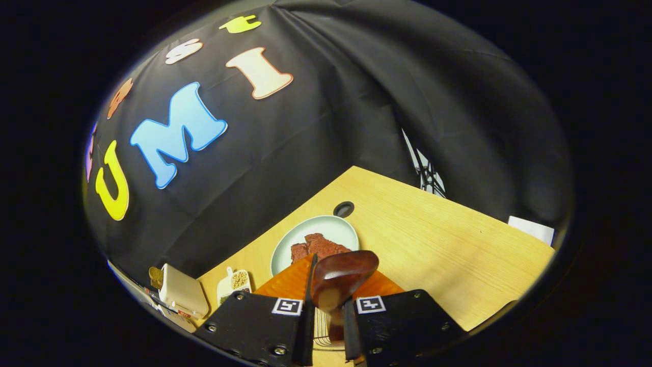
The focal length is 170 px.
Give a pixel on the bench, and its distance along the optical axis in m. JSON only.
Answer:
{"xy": [438, 244], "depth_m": 0.203}

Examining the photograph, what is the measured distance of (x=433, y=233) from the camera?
22.6cm

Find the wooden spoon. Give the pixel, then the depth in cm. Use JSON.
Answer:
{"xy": [342, 278], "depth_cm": 6.2}

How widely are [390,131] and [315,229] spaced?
1.578ft

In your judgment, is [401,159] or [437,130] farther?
[401,159]

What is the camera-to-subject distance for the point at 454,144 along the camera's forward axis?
0.41m

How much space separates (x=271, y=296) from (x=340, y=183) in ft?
1.44

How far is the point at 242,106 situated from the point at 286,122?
0.17 metres

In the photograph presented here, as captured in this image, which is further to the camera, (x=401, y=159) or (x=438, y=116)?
(x=401, y=159)

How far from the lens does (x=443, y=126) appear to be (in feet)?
1.32

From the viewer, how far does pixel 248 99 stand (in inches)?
17.12

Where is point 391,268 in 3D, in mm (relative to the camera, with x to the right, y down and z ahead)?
(103, 147, 216)

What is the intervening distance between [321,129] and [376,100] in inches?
9.72

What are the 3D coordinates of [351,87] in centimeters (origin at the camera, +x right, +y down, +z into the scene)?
(9.5, -42.6, 51.4)

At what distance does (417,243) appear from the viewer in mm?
228

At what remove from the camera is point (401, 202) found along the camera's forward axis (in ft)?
1.04

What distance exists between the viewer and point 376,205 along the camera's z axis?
1.145 ft

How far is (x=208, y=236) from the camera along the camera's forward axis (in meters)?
0.46
